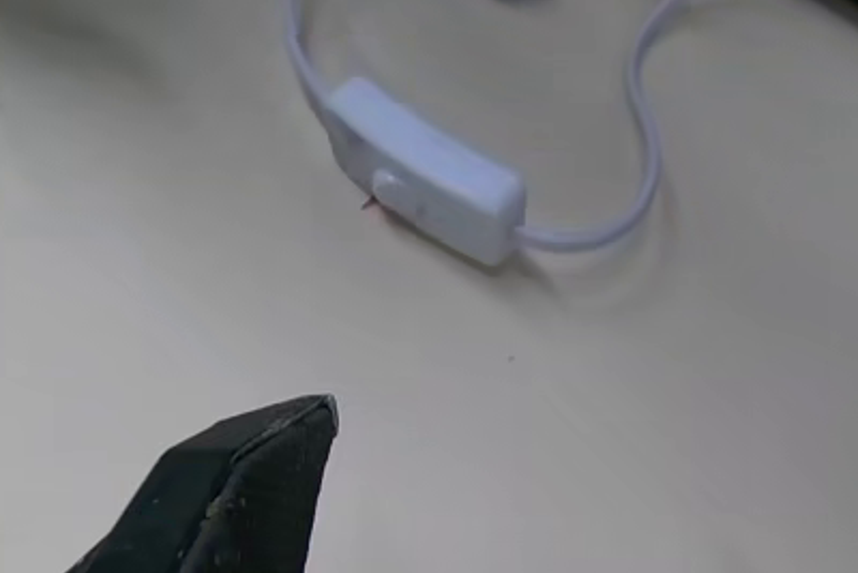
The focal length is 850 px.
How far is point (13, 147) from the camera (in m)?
0.21
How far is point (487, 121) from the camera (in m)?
0.25
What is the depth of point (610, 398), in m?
0.21
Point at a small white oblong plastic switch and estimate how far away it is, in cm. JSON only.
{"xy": [436, 183], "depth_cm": 20.8}
